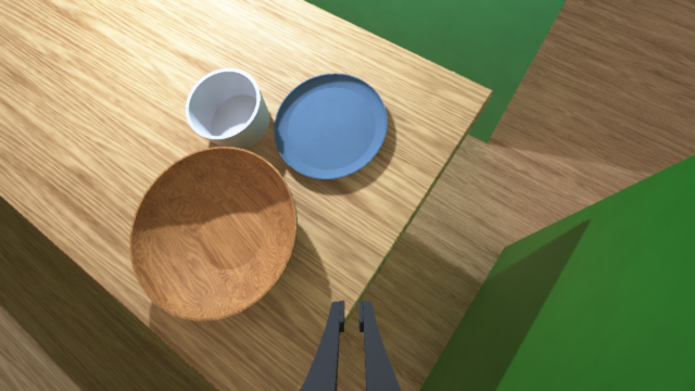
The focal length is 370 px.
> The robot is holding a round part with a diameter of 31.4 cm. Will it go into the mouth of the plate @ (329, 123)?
no
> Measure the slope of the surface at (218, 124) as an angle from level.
0°
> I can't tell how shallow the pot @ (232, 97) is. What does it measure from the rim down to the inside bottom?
5.2 cm
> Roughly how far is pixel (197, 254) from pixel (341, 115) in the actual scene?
27.2 cm
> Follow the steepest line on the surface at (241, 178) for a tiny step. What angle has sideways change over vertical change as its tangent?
58°
